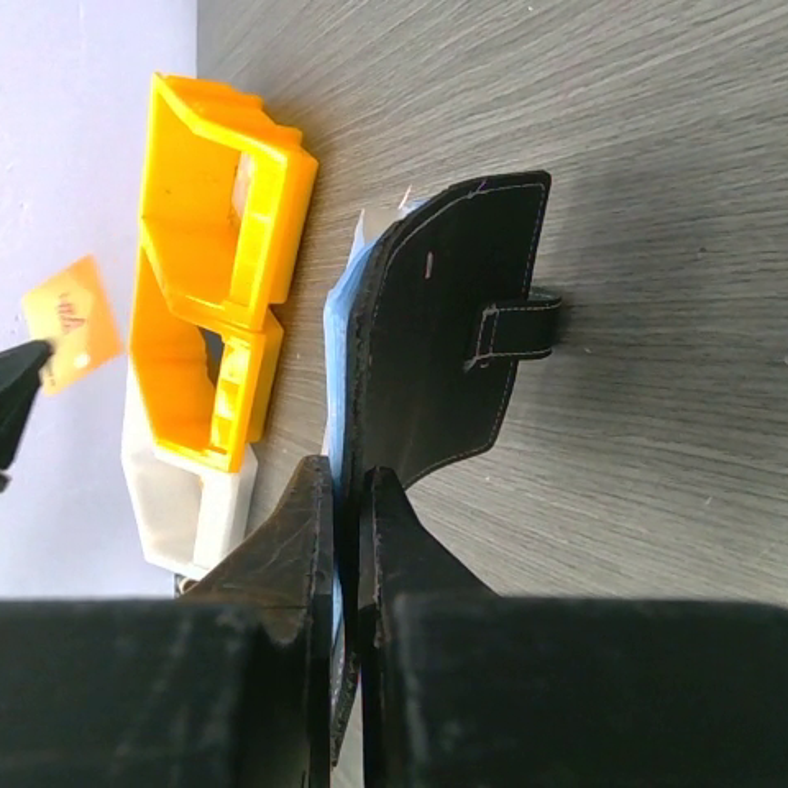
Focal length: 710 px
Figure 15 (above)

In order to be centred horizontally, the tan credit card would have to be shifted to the right.
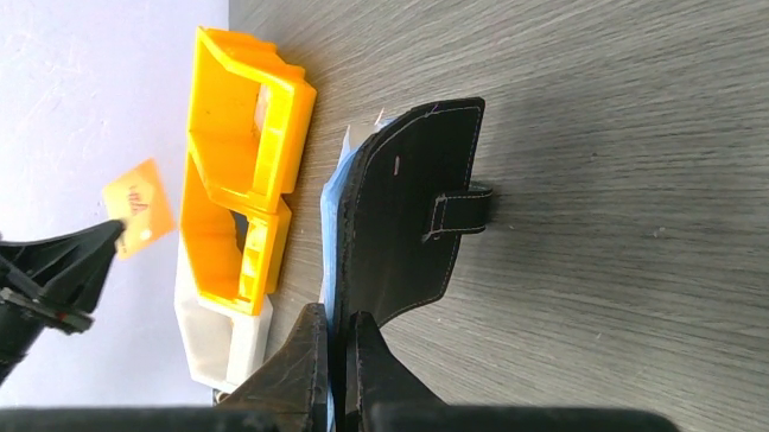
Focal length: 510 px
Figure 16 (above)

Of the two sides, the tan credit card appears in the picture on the left.
